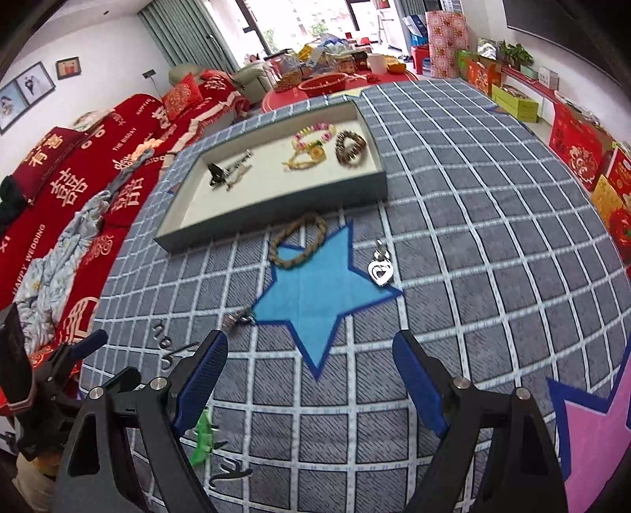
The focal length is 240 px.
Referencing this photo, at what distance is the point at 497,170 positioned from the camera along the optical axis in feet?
0.64

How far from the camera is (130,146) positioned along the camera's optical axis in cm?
127.5

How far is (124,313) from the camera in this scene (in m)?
0.28

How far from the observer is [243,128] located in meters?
0.47

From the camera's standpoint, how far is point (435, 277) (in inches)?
6.57

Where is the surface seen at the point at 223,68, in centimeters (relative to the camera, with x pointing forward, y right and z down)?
(221.1, -112.7, -262.4)

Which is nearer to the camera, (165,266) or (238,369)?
(238,369)

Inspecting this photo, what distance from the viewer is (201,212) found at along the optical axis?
317 millimetres

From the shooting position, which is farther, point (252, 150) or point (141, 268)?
point (252, 150)

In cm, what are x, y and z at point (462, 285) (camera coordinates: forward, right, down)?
(15.6, 11.5, 1.2)

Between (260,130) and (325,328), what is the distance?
1.106 ft

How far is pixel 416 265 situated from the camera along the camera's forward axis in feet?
0.58

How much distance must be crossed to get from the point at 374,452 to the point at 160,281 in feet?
0.99

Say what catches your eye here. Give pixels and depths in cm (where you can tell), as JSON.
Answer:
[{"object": "tray", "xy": [276, 205], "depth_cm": 22.8}, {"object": "blue star", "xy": [320, 292], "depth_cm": 19.4}, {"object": "red sofa", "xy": [79, 178]}]

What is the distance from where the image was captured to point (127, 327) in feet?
0.84

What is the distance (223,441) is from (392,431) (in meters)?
0.13

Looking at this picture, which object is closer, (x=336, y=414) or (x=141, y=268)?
(x=336, y=414)

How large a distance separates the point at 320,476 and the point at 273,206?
23.2cm
